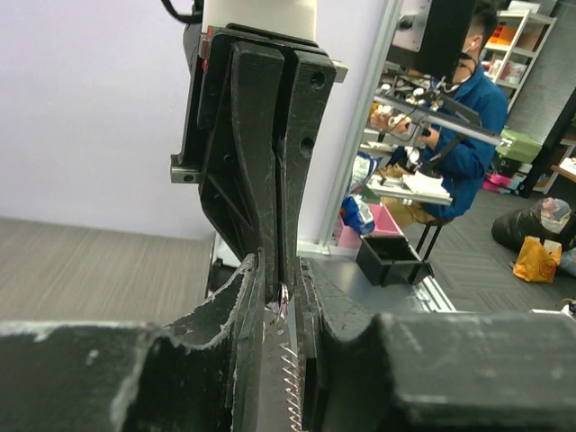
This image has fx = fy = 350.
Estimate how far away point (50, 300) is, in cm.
64.1
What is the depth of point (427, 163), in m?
1.424
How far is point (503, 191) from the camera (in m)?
4.333
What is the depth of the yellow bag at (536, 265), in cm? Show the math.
Actual size ≈ 34.0 cm
Edges: (530, 281), (546, 241)
Size in the image = √((546 − 530)² + (281 − 241)²) = 43 px
Depth = focal length × actual size ÷ size in the image = 350 × 34.0 ÷ 43 = 276.7 cm
